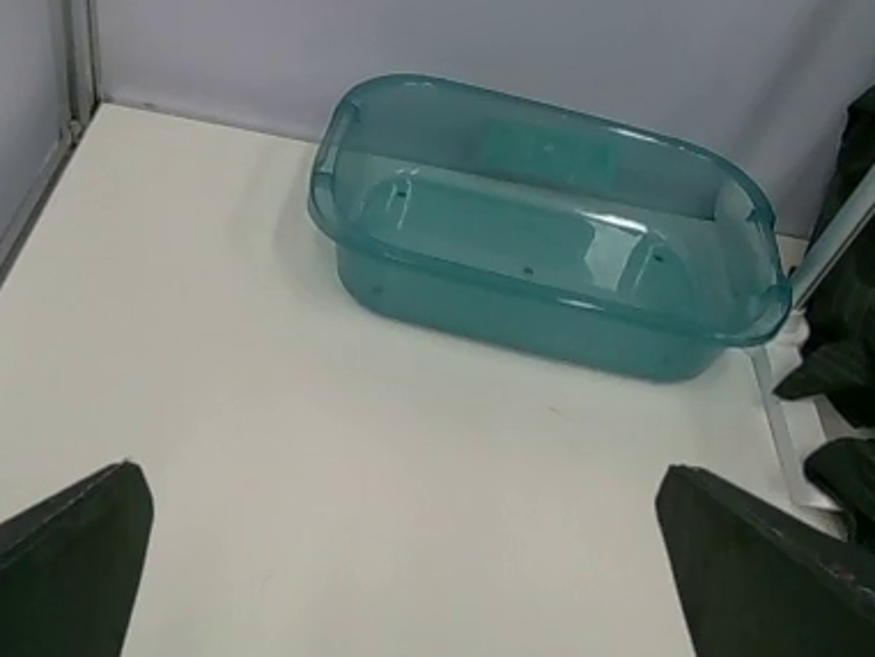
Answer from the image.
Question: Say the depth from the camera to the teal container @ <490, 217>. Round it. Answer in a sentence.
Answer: The camera sees the teal container @ <490, 217> at a depth of 31 inches.

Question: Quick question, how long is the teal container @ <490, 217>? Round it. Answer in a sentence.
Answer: Measured along its longest side, the teal container @ <490, 217> is about 14 inches.

